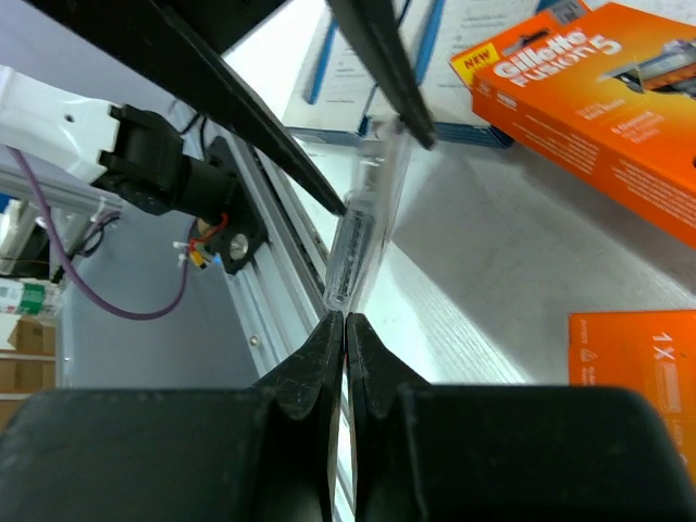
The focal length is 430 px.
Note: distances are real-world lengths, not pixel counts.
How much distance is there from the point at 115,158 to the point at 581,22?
1.199ft

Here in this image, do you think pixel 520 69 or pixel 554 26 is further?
pixel 554 26

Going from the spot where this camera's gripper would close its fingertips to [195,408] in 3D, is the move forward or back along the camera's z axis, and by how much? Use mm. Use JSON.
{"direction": "back", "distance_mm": 117}

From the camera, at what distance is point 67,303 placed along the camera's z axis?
2.724 feet

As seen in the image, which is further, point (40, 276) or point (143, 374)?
point (40, 276)

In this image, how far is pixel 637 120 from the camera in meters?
0.18

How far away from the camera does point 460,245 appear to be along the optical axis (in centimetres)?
29.3

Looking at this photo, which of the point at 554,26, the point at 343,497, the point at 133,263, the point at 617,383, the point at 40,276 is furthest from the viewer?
the point at 40,276

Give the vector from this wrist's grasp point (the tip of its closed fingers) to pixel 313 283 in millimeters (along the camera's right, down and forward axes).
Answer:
(-26, 2, 234)

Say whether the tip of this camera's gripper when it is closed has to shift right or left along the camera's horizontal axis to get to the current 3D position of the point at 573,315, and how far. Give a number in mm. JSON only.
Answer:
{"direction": "right", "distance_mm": 106}

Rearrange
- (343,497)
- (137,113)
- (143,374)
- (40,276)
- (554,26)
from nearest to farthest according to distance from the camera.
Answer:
(554,26) < (343,497) < (137,113) < (143,374) < (40,276)

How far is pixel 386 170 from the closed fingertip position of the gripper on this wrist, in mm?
52

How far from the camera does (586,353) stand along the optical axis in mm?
185

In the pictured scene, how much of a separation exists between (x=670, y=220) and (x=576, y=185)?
0.09 m

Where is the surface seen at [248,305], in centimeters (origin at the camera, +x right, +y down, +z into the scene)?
(-9.9, 4.6, 43.6)

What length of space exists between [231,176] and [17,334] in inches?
84.24

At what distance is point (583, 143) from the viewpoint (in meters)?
0.19

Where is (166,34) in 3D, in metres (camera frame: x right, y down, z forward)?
(-0.045, -0.057, 0.107)

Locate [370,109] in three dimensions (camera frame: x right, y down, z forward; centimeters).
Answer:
(1.9, -11.8, 33.5)

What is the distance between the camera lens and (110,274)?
0.71 meters

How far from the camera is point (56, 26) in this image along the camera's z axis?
0.56 m

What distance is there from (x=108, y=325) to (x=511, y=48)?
67.6cm

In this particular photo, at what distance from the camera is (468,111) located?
273 mm

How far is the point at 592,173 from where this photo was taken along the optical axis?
19.0 centimetres

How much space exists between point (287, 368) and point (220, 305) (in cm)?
40.2
